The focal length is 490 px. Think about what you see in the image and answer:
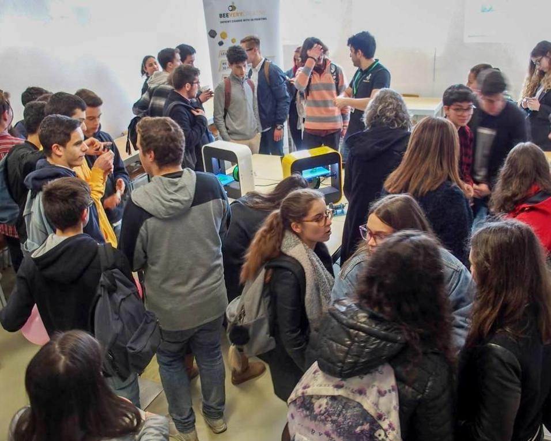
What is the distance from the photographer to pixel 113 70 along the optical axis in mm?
5047

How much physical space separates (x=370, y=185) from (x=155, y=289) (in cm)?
117

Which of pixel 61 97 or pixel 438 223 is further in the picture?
pixel 61 97

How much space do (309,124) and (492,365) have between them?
11.5ft

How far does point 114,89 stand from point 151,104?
1.42 metres

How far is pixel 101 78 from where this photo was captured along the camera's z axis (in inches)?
194

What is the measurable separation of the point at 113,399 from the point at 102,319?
0.59m

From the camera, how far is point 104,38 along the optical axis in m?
4.88

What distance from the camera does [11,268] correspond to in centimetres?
391

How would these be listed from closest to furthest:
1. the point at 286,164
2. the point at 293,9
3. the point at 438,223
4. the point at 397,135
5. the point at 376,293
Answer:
the point at 376,293 → the point at 438,223 → the point at 397,135 → the point at 286,164 → the point at 293,9

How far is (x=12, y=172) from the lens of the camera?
2.48 metres

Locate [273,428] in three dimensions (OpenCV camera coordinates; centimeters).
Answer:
(-1, 100, 233)

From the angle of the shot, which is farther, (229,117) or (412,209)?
(229,117)

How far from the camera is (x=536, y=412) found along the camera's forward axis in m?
1.34

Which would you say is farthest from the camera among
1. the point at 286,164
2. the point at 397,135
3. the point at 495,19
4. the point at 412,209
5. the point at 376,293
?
the point at 495,19

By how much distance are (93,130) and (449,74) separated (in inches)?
176

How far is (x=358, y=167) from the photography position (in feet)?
8.10

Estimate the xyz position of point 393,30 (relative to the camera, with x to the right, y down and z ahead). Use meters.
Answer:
(1.44, -2.31, 5.91)

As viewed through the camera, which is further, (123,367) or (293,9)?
(293,9)

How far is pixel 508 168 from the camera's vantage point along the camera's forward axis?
2088 mm

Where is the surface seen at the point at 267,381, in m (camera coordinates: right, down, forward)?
(-0.04, 0.87, 2.63)

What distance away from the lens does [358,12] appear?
19.7 ft

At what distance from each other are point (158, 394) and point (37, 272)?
1135 mm
